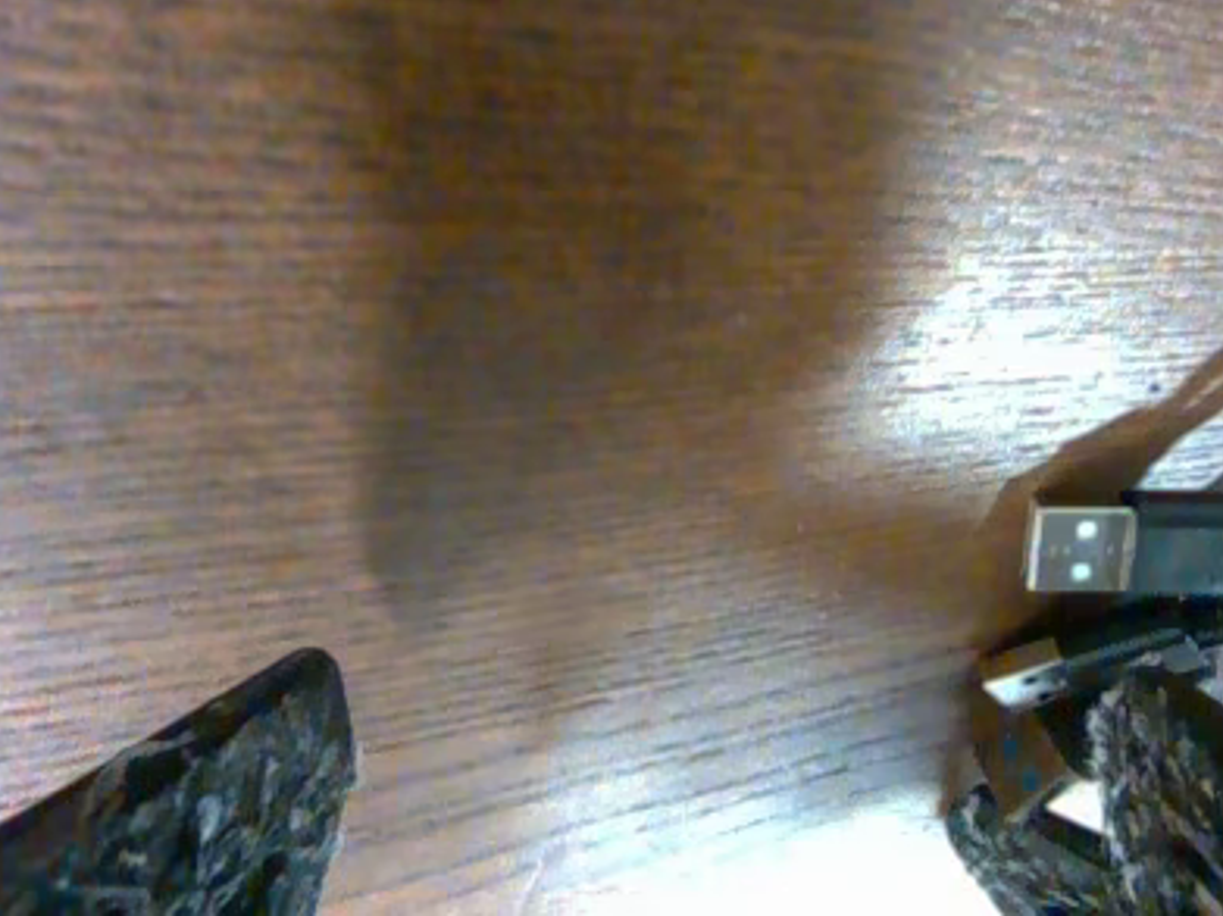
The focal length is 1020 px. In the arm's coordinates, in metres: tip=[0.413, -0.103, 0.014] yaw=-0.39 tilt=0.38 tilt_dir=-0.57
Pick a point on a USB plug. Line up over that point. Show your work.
USB plug: at (1093, 548)
Going straight down, the gripper lands at: (665, 553)
Error right in the picture ≈ 0.060 m
Error up in the picture ≈ -0.014 m
Picture right, in the arm's axes = (cos(yaw), sin(yaw)) = (cos(-0.39), sin(-0.39)) = (0.925, -0.380)
Picture up, in the arm's axes = (-sin(yaw), cos(yaw)) = (0.380, 0.925)
Move = error right * picture right + error up * picture up = 0.060 * (0.925, -0.380) + (-0.014) * (0.380, 0.925) = (0.050, -0.036) m
New position = tip + move = (0.413, -0.103) + (0.050, -0.036) = (0.463, -0.139) m
Length of the move = sqrt(0.050^2 + (-0.036)^2) = 0.062 m
Lined up to begin with (within 0.02 m)? 0.062 >= 0.02, so no
